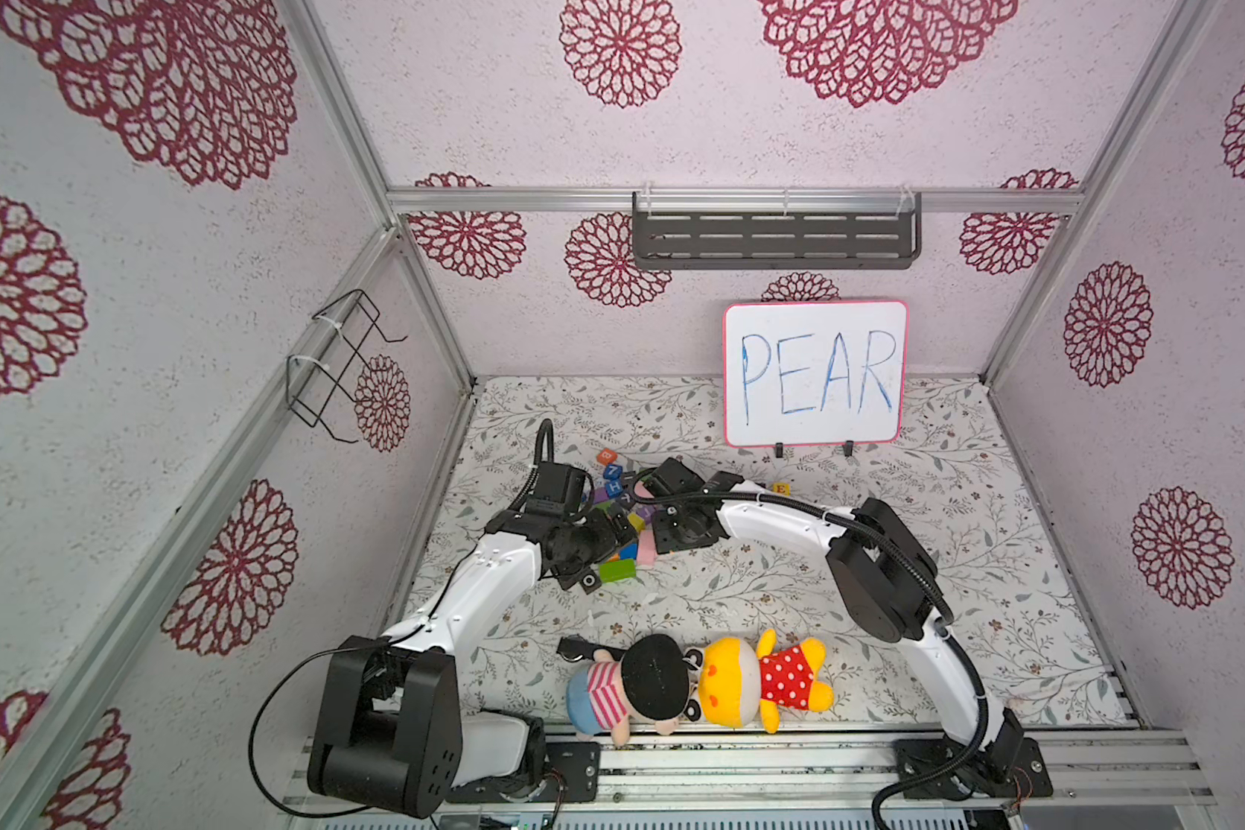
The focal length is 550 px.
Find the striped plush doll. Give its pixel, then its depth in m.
(648, 684), 0.743 m
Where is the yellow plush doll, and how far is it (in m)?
(738, 683), 0.762 m
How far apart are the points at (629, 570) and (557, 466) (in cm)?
31.5
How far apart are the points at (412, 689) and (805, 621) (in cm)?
62.1
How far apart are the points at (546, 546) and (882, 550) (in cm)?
37.9
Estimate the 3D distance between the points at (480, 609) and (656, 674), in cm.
32.3
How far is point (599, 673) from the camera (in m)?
0.778
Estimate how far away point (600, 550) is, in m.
0.787
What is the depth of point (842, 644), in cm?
87.0
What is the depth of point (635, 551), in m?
0.955
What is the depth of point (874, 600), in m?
0.554
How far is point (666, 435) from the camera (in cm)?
114.3
